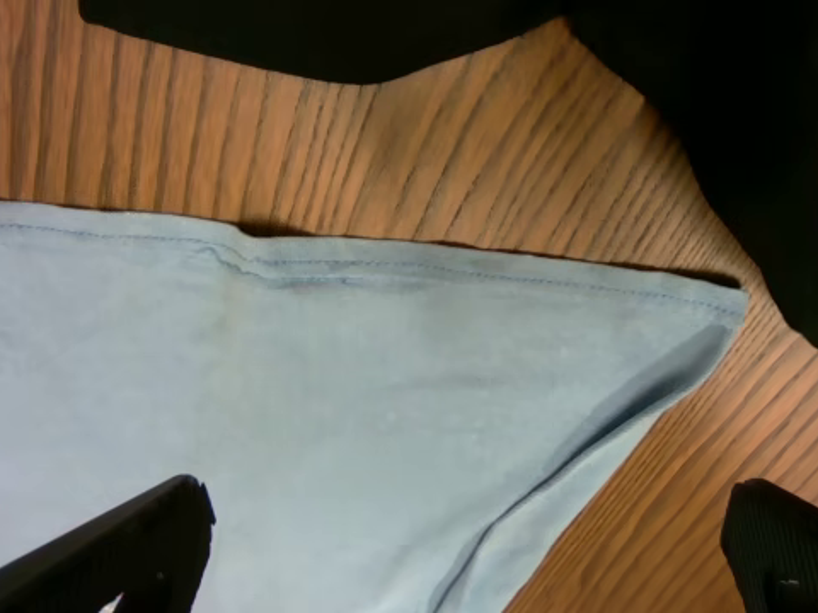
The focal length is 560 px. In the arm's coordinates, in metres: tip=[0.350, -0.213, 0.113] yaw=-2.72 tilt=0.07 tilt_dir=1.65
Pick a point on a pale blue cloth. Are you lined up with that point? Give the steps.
Pale blue cloth: pixel (406, 392)
Spot straight below the gripper: (477, 244)
Error right in the picture: about -0.029 m
Error up in the picture: about -0.066 m
Picture right, in the arm's axes = (cos(yaw), sin(yaw)) = (cos(-2.72), sin(-2.72)) = (-0.912, -0.409)
Picture up, in the arm's axes = (-sin(yaw), cos(yaw)) = (0.409, -0.912)
Move = error right * picture right + error up * picture up = -0.029 * (-0.912, -0.409) + (-0.066) * (0.409, -0.912) = (-0.001, 0.072) m
New position = tip + move = (0.350, -0.213) + (-0.001, 0.072) = (0.349, -0.141) m
Distance to move = sqrt((-0.001)^2 + 0.072^2) = 0.072 m
Lined up (within 0.02 m)? 0.072 >= 0.02, so no
